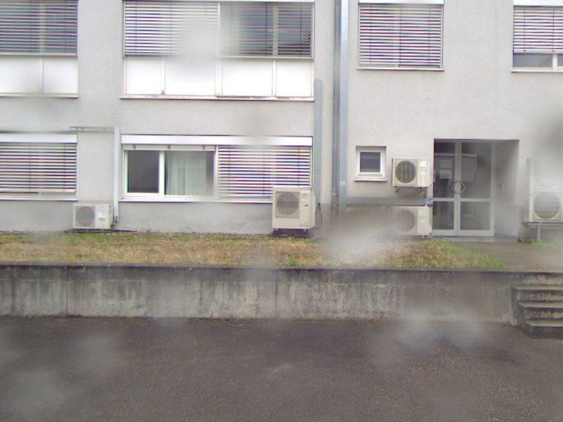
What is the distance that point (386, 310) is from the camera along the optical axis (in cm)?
742

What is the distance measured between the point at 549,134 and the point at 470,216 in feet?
13.1

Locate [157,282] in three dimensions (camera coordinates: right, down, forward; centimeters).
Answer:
(-158, 89, 756)

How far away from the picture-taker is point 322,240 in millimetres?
11412

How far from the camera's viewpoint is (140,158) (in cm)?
1632

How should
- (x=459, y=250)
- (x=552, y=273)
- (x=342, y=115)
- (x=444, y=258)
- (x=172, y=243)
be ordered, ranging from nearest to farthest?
(x=552, y=273) → (x=444, y=258) → (x=459, y=250) → (x=172, y=243) → (x=342, y=115)

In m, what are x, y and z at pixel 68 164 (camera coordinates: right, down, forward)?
(-4.73, -1.00, 13.26)

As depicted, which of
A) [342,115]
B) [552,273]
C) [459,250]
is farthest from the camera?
[342,115]

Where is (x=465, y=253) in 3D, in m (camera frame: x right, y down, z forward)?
(2.77, 0.61, 8.56)

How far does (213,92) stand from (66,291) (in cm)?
656

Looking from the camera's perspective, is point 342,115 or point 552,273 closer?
point 552,273

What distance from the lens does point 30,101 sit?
13.2 metres

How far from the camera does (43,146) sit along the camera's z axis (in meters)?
13.3

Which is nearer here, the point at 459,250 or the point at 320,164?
the point at 459,250

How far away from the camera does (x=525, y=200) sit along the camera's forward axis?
12135mm

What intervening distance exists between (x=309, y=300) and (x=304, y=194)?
17.2 ft

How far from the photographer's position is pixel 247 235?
38.2 ft

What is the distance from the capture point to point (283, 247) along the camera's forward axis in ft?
31.1

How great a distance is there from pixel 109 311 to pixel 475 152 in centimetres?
1176

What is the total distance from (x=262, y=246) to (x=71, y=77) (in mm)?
6736

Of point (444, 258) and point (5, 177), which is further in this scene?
point (5, 177)

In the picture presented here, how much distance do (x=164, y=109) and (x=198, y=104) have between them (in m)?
0.76

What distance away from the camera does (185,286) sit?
297 inches
